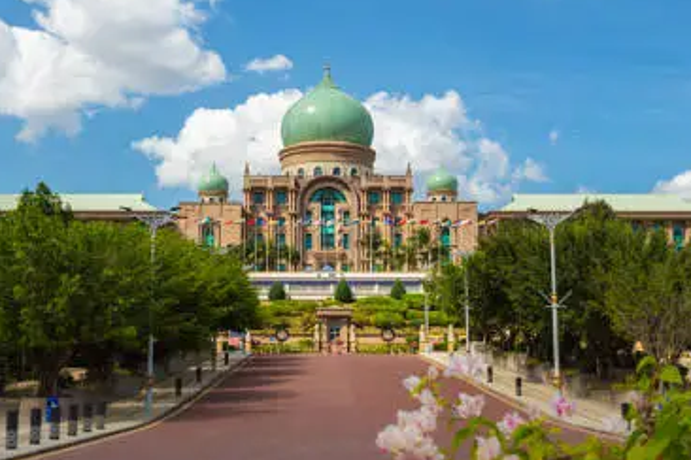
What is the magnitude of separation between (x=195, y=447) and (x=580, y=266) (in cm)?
2457

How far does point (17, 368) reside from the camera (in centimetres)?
4579

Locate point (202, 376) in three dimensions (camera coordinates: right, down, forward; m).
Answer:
(-7.49, 7.67, 49.51)

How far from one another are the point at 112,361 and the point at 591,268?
21886mm

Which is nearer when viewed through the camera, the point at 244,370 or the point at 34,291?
the point at 34,291

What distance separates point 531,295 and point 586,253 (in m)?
3.07

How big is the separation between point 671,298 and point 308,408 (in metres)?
12.8

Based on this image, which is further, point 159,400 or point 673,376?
point 159,400

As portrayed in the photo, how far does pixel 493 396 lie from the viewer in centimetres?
3834

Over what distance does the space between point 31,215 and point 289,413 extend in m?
11.5

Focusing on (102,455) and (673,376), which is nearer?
(673,376)

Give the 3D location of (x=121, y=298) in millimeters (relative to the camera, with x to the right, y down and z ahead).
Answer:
(-7674, 2363, 32177)

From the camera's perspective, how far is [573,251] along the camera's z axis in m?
42.8

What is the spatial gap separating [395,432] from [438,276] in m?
69.9

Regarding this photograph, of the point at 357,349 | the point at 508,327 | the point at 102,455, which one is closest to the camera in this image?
the point at 102,455

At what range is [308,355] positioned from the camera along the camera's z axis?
70435 mm

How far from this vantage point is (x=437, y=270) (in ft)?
257

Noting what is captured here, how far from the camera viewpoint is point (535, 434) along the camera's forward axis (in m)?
4.63

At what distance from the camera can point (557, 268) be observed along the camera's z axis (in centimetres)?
4208

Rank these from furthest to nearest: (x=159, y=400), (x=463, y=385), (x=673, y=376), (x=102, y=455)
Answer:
1. (x=463, y=385)
2. (x=159, y=400)
3. (x=102, y=455)
4. (x=673, y=376)

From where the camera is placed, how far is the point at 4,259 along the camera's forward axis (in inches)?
1245

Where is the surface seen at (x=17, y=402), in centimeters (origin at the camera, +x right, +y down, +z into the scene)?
(-1215, 640, 3482)

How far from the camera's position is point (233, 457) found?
68.7ft
